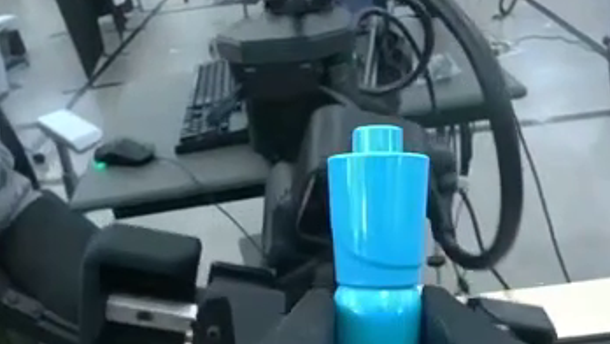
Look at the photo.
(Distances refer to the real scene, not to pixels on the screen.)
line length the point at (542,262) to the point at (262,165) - 55.6 inches
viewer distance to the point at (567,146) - 105.5 inches
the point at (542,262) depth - 78.5 inches
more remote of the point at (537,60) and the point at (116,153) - The point at (537,60)
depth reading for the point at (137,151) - 40.9 inches
